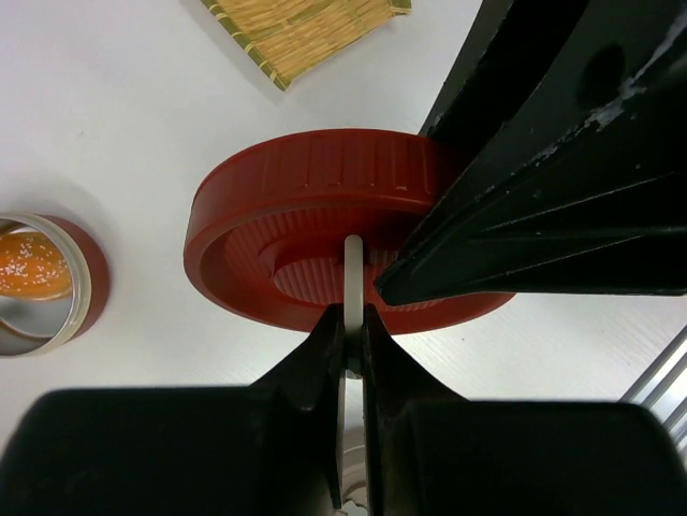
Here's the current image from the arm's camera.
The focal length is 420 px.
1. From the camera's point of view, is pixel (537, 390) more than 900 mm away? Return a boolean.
false
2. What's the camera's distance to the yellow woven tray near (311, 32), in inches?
about 13.4 in
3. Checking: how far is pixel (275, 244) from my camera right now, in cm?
about 15.1 cm
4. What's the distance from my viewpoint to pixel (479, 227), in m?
about 0.091 m
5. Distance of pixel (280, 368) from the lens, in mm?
about 89 mm
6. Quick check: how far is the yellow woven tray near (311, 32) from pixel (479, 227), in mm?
about 312 mm
